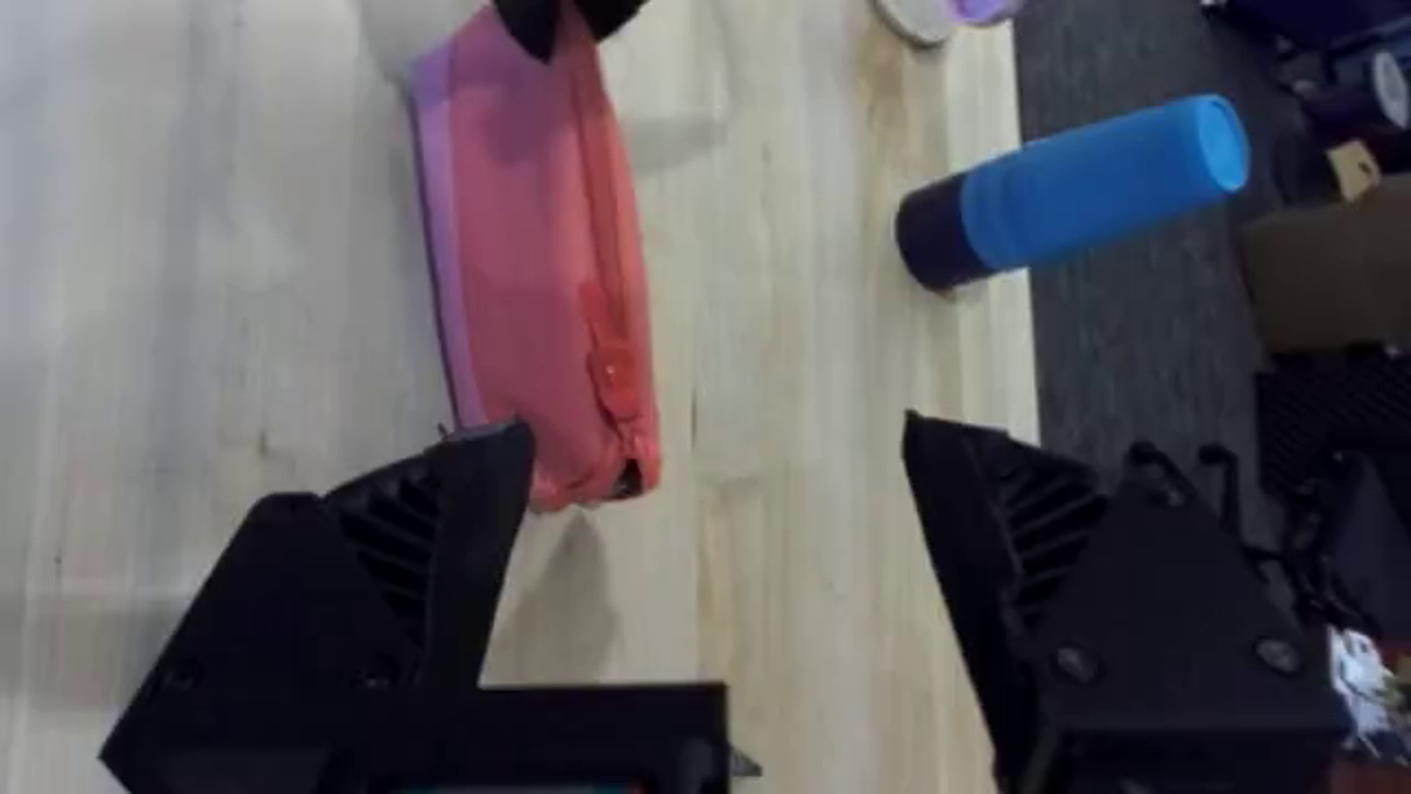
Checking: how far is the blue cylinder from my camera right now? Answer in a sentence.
I'd say 45.4 cm.
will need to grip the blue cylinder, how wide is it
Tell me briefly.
Close to 6.9 cm.
